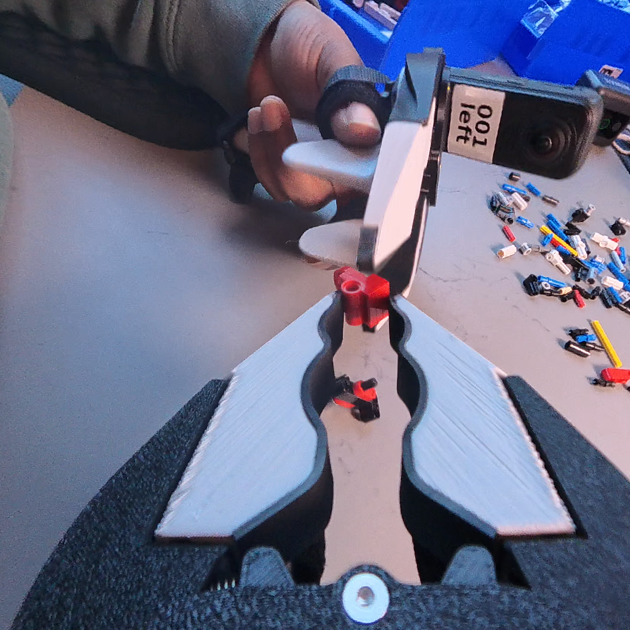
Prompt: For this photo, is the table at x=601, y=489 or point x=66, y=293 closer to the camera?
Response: table at x=601, y=489

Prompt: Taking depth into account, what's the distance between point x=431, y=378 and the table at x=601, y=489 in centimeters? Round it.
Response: 4

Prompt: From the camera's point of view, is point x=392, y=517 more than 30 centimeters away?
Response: No.

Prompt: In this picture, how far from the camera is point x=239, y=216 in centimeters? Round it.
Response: 27

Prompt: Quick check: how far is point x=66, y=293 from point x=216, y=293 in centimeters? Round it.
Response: 7

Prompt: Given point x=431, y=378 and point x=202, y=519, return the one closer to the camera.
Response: point x=202, y=519

